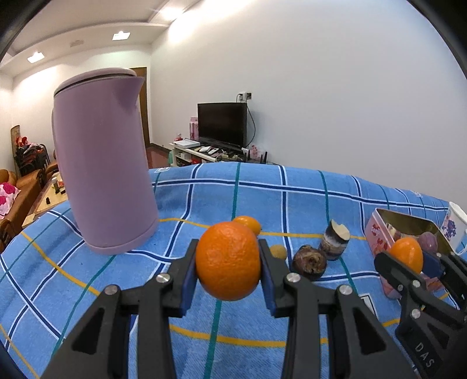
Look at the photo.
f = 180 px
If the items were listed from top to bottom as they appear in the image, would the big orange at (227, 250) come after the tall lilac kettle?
yes
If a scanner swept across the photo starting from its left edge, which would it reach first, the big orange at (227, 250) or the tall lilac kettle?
the tall lilac kettle
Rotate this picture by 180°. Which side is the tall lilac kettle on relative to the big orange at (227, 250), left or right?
right
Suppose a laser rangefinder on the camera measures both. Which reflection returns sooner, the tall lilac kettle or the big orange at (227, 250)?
the big orange
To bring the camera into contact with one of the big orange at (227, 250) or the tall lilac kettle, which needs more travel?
the tall lilac kettle
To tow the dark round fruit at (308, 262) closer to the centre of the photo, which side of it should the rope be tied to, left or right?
left
